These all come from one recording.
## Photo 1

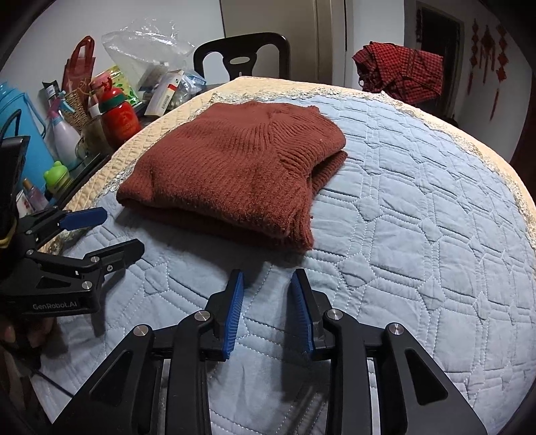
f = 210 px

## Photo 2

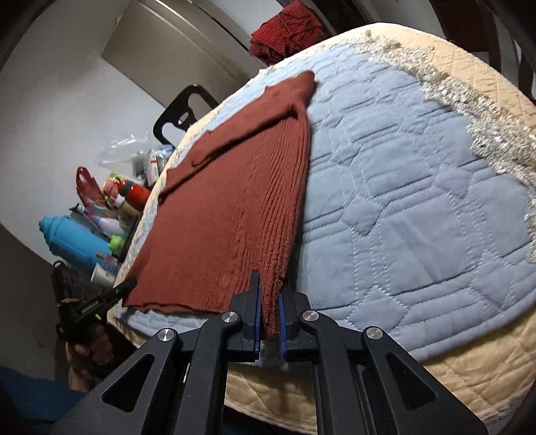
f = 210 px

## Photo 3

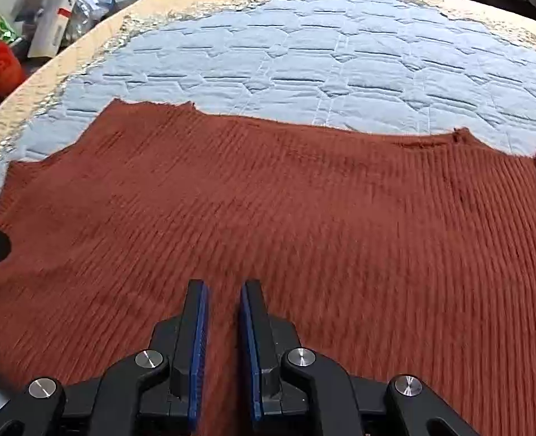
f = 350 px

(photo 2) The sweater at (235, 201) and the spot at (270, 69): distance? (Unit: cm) Around 57.8 cm, point to point.
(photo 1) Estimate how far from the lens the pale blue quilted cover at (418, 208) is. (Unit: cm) Somewhere near 15.3 cm.
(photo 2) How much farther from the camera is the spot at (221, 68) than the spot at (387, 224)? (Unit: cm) My estimate is 89.2 cm.
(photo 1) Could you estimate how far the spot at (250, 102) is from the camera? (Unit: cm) Estimated at 24.9 cm.
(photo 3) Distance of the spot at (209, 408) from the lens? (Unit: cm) Around 10.3 cm.
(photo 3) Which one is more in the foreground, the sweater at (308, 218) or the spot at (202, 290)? That's the spot at (202, 290).
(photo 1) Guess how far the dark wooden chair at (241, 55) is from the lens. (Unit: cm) Approximately 62.4 cm.
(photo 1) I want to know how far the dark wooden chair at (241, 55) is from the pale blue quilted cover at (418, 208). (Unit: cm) Close to 85.7 cm.
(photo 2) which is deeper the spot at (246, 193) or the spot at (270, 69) the spot at (270, 69)
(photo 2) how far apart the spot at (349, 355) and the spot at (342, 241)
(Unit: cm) 6.6 cm
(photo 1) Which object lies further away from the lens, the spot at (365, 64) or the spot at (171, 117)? The spot at (365, 64) sits farther back.
